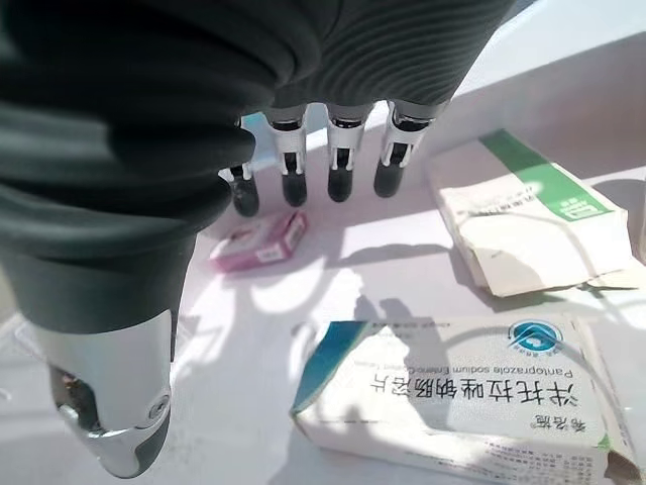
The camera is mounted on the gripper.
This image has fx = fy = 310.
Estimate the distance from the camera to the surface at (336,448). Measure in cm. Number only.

16.7

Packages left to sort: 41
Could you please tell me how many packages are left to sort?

41 packages

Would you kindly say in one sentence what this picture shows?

It shows a dark robotic hand hovering above several cardboard packages on a pale surface.

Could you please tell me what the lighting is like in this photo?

Bright, with strong shadows.

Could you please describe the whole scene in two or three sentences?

A black robotic hand with silver-and-black fingertips reaches down over a pale surface in bright light. Below it are a white box with blue and Chinese text, a white box with a green band, and a smaller pink box. Strong shadows fall across the surface and the boxes.

